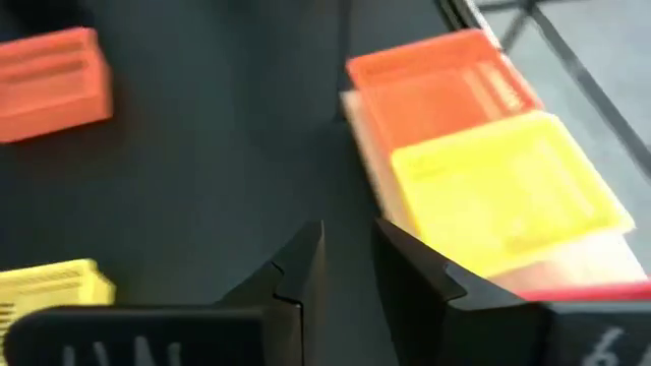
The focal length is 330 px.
Operator: Which is nearer to the camera, would you say: the spot at pixel <557, 74> or the spot at pixel <312, 195>?
Robot: Of the spot at pixel <557, 74> and the spot at pixel <312, 195>, the shallower in depth is the spot at pixel <312, 195>.
Operator: If I'm looking through this camera, how far away is the spot at pixel <527, 28>?
Robot: The camera is separated from the spot at pixel <527, 28> by 1.664 meters.
Operator: What's the distance to the spot at pixel <251, 101> from the camera position?
Robot: Seen from the camera, the spot at pixel <251, 101> lies at a depth of 0.430 meters.
Operator: How far is the spot at pixel <574, 16> from where the picture was taken?
Robot: The camera's distance to the spot at pixel <574, 16> comes out to 1.626 meters.
Operator: what is distance of the spot at pixel <469, 72> to the camera
Robot: The range from the camera to the spot at pixel <469, 72> is 0.366 meters.
Operator: Under 0.85 meters from the camera, the spot at pixel <339, 77>? (Y/N)
Robot: Y
Operator: How distant is the spot at pixel <574, 16> from the spot at pixel <469, 72>?
Robot: The 3D distance between the spot at pixel <469, 72> and the spot at pixel <574, 16> comes to 1.797 meters.
